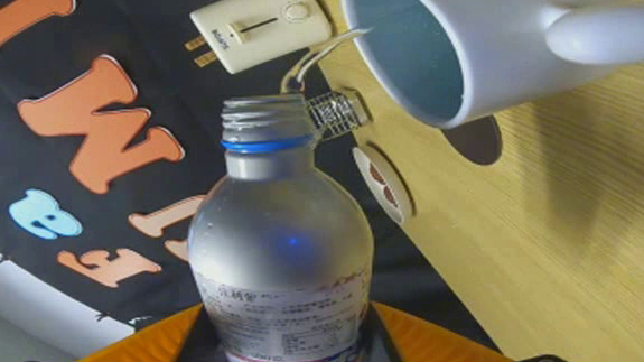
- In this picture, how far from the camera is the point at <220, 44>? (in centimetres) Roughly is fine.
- Approximately 42 cm
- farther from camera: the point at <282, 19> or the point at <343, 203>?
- The point at <282, 19>
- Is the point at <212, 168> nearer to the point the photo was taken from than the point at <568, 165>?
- No
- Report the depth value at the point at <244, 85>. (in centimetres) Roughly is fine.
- Approximately 84 cm
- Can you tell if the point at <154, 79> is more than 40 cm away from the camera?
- Yes
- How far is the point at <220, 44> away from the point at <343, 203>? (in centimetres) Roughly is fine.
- Approximately 39 cm
